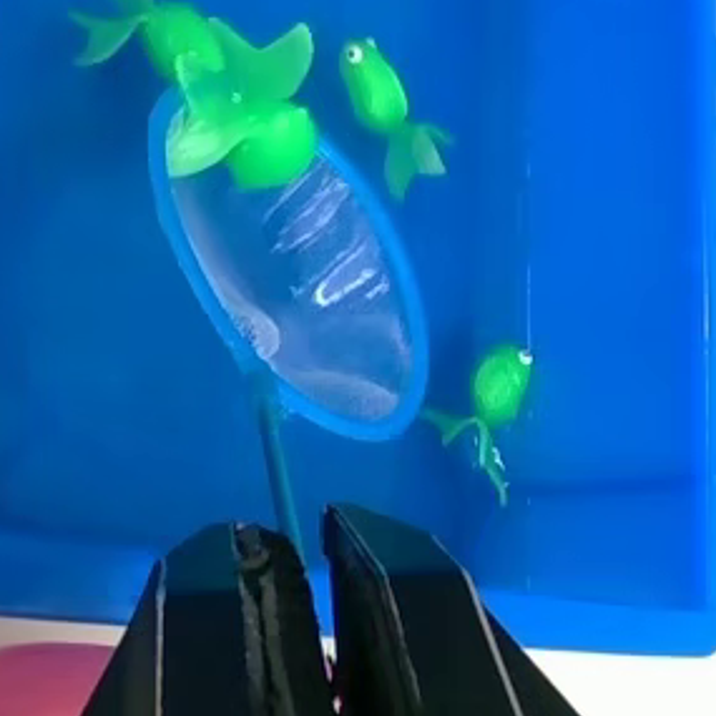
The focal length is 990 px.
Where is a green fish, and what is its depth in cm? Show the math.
Pixel: (375, 91)
Endpoints: (364, 41), (424, 174)
Span in the image = sqrt((424 - 364)^2 + (174 - 41)^2) = 146 px
Real span ≈ 3.7 cm
Distance from the camera = focal length * real span / span in the image = 990 * 3.7 / 146 = 25.1 cm
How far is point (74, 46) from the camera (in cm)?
20.5
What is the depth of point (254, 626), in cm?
7.3
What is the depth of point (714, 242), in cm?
23.7
